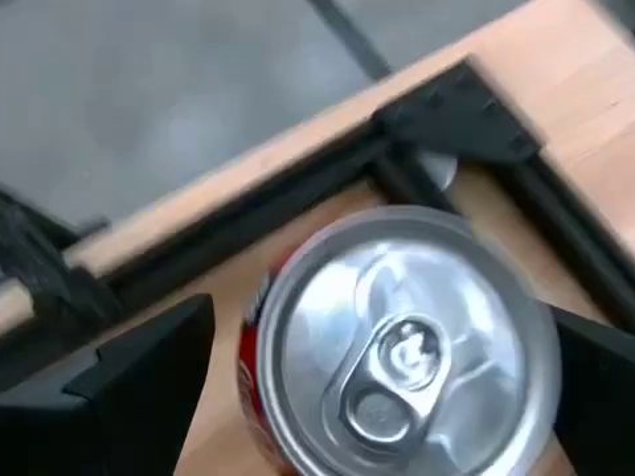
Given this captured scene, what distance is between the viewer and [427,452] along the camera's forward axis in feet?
0.236

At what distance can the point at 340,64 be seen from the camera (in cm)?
127.1

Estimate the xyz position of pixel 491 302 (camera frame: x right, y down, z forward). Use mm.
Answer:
(33, 12, 79)

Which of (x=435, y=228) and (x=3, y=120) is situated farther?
(x=3, y=120)

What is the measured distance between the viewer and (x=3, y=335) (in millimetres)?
176

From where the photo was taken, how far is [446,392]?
74 mm

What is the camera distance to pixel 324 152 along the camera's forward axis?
200 mm

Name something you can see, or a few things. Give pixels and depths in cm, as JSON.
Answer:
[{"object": "red can", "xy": [397, 347], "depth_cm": 7.6}]

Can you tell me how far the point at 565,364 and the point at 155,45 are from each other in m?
1.429

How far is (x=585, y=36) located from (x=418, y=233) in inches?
9.45

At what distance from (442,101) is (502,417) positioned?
0.164 m

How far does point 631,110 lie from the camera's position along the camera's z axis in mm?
228

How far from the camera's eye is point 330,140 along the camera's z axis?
0.203 meters

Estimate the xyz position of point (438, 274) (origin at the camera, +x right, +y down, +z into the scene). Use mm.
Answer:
(23, 7, 81)

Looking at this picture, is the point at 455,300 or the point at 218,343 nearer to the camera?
the point at 455,300

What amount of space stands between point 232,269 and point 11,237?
0.084m

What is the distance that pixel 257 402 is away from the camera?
0.078 m

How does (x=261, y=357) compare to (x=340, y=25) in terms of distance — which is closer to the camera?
(x=261, y=357)
